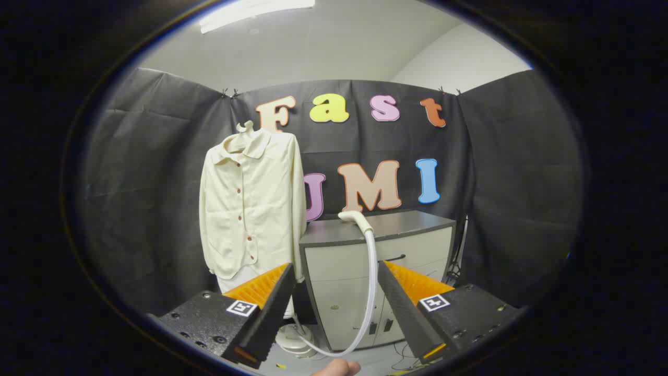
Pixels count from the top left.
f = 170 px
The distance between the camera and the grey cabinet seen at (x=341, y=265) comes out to 44.8 cm.
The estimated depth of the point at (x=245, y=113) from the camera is 86.3 cm.
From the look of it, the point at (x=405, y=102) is 85.8 cm from the camera.
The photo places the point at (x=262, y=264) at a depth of 45.4 cm.
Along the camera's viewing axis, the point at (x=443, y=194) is 88.8 cm out.
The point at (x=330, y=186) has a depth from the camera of 88.8 cm.
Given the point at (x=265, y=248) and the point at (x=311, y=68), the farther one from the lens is the point at (x=311, y=68).
